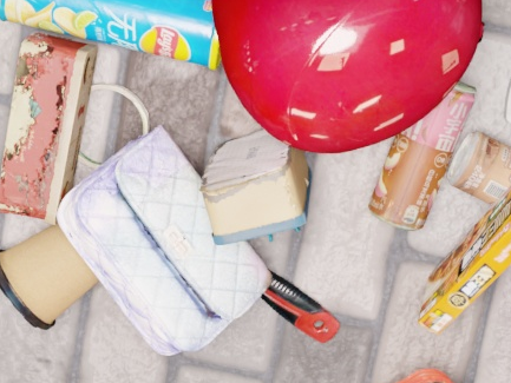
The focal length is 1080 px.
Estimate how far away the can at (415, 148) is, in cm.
103.0
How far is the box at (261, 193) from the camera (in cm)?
98.3
